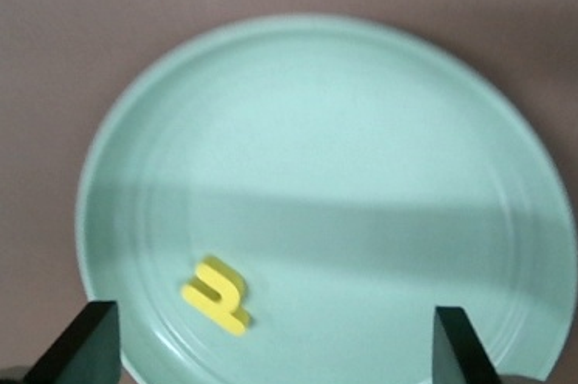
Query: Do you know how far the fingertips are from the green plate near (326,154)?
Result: 3.8in
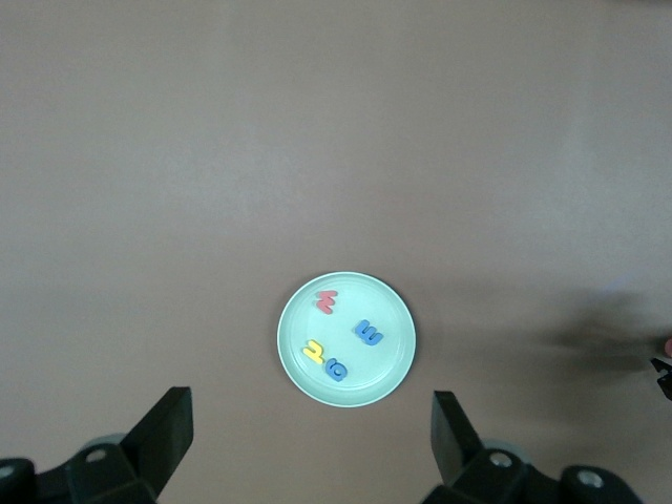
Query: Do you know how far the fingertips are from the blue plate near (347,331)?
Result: 17.5in
